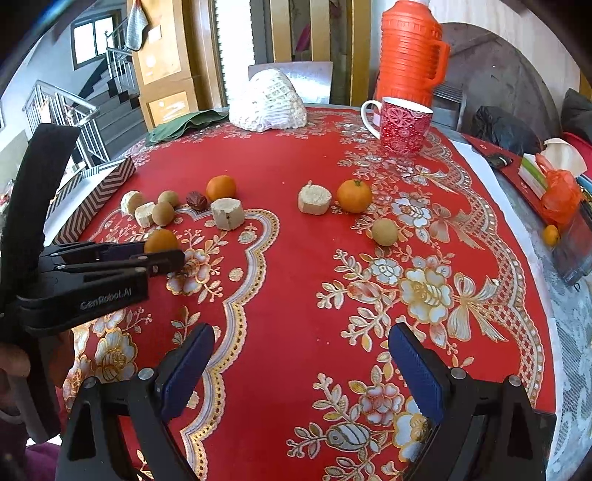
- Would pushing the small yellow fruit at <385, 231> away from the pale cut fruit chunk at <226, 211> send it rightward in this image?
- yes
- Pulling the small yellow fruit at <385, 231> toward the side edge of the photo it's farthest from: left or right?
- left
